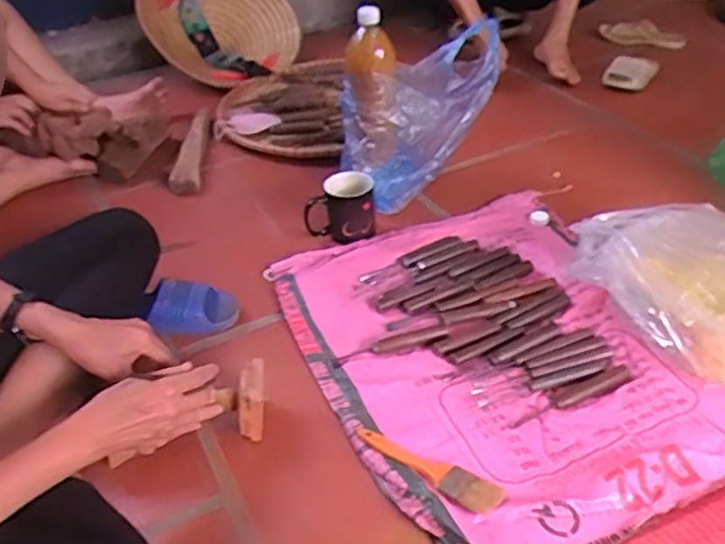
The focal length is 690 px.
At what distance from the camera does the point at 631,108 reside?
4.820ft

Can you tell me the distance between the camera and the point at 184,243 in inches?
44.20

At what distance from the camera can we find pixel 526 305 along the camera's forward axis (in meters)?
0.955

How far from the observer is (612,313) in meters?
0.946

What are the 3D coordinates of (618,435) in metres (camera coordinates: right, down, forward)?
(0.293, 0.187, 0.776)

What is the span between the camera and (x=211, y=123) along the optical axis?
1.325 metres

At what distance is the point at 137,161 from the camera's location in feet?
4.044

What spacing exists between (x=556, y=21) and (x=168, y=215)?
971 mm

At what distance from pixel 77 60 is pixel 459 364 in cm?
100.4

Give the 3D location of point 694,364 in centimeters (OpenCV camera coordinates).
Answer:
(40.7, 11.3, 82.8)

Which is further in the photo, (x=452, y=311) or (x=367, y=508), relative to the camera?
(x=452, y=311)

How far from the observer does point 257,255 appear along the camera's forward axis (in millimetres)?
1135

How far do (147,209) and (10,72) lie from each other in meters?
0.279

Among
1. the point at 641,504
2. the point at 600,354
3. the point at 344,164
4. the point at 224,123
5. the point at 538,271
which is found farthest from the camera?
the point at 224,123

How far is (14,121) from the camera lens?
1105mm

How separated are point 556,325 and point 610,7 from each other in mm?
1197

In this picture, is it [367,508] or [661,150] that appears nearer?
[367,508]

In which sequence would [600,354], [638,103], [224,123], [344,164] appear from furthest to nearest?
[638,103] → [224,123] → [344,164] → [600,354]

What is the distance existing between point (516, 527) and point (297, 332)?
390 millimetres

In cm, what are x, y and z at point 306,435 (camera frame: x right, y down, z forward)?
(-6.5, 19.3, 81.4)

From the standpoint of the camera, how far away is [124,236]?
88.6 centimetres

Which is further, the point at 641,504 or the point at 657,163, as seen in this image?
the point at 657,163

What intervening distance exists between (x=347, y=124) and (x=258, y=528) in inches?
26.18
